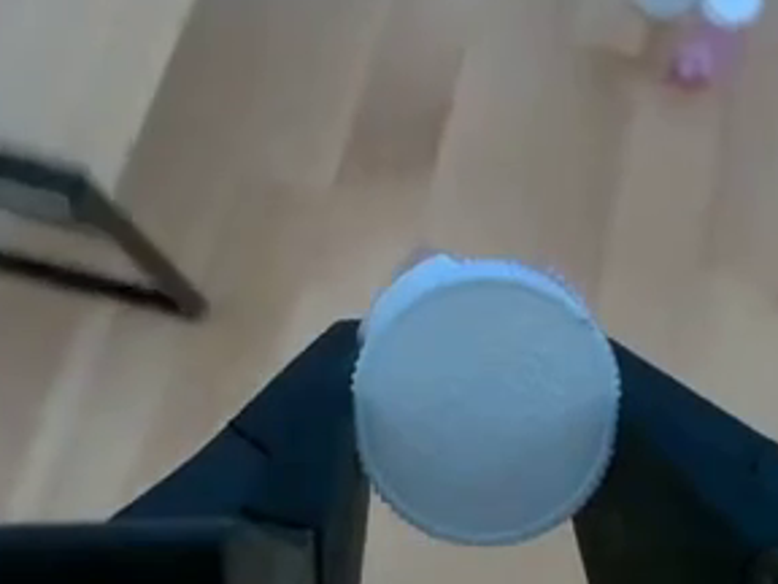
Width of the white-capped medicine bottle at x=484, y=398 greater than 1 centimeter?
yes
